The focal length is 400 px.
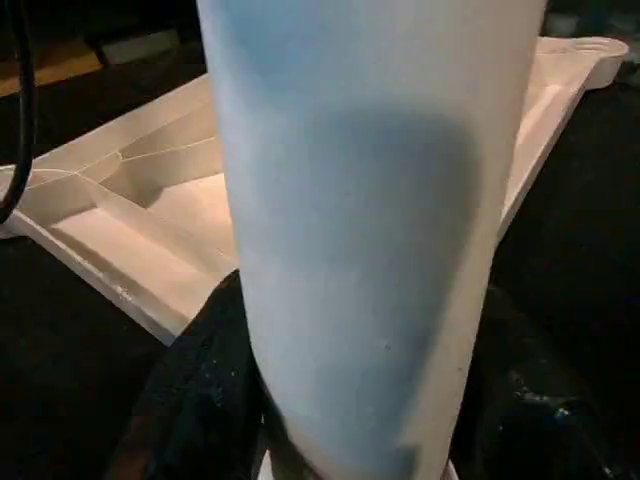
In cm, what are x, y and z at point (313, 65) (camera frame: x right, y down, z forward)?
(-0.1, -1.9, 4.1)

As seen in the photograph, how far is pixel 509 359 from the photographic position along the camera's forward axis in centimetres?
6.7

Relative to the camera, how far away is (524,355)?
0.219 ft

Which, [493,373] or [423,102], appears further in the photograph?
[493,373]

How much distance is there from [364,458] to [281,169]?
0.05m

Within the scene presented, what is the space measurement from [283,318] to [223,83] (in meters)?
0.03

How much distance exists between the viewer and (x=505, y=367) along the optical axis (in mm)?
66

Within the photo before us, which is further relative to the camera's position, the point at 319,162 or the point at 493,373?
the point at 493,373

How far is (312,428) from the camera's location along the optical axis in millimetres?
66

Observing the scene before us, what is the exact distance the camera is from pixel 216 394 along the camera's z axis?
6.5 centimetres

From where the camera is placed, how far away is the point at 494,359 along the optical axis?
68 millimetres

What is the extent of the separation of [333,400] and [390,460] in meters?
0.02

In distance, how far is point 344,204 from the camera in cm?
4.7

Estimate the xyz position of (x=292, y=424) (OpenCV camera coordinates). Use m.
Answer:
(-0.005, 0.031, 0.068)

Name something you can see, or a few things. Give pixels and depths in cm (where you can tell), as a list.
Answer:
- tabletop (70,310)
- leg (370,199): 4.7 cm

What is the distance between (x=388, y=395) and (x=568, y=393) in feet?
0.09

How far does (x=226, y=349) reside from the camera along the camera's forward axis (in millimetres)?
70
